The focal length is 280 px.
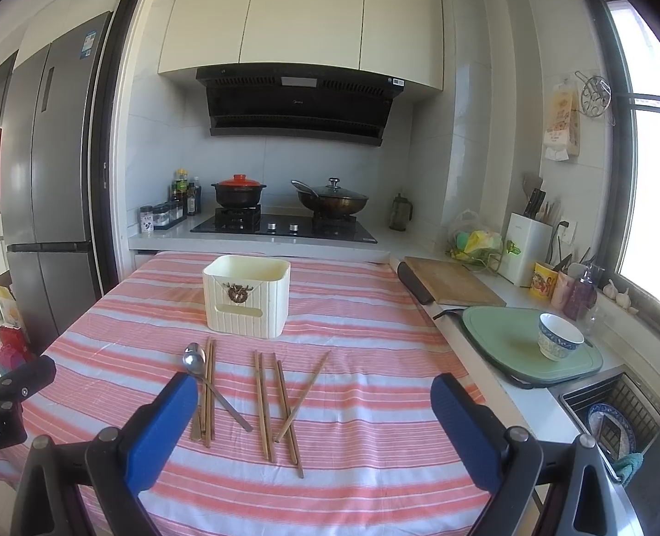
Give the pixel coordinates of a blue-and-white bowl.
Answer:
[559,337]

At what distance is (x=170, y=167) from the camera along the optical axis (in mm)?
1215

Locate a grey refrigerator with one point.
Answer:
[51,192]

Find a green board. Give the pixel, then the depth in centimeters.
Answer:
(502,339), 47.8 centimeters

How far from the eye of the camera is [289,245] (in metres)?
0.989

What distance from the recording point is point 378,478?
0.893ft

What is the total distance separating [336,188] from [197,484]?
1196 millimetres

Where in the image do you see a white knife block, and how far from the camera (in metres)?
(526,247), 0.815 metres

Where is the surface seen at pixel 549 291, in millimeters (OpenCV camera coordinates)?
(768, 62, 762)

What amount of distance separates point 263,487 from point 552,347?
54.4 cm

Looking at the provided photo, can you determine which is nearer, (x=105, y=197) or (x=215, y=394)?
(x=215, y=394)

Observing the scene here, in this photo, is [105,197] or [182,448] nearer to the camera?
[182,448]

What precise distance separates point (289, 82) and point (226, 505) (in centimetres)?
139.8

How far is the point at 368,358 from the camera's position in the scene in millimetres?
514

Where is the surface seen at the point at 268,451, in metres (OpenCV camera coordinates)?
(-0.075, 0.231, 0.296)

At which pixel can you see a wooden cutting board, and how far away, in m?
[453,285], 0.724 m

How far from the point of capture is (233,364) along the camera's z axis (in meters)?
0.449

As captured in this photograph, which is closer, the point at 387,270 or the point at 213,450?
the point at 213,450

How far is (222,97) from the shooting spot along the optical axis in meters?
1.102

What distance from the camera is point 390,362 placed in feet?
1.661

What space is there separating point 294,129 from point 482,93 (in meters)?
0.908

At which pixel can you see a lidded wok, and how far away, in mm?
(331, 199), 1122 mm

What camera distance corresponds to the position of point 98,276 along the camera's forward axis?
2.856ft
